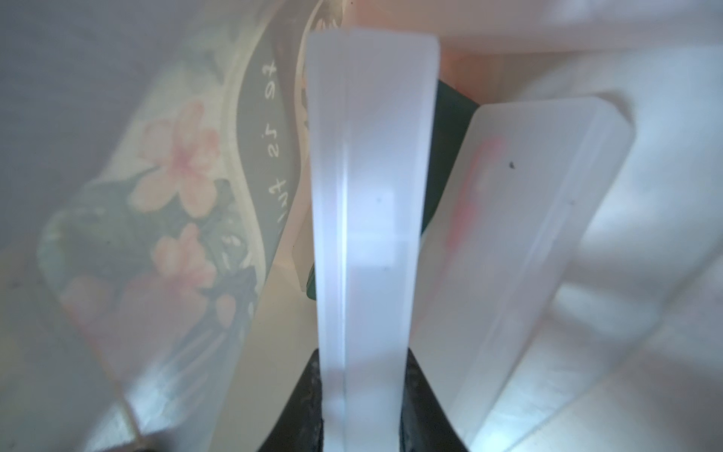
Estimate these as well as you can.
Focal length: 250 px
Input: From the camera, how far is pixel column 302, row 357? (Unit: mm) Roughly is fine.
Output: 263 millimetres
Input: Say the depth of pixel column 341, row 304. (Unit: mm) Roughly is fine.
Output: 72 millimetres
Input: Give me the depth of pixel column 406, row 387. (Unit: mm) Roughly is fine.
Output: 79 millimetres
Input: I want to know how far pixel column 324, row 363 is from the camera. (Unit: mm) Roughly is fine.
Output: 76 millimetres
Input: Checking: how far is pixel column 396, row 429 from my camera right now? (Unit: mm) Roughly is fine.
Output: 81 millimetres
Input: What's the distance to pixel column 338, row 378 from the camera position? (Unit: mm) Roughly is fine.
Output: 77 millimetres
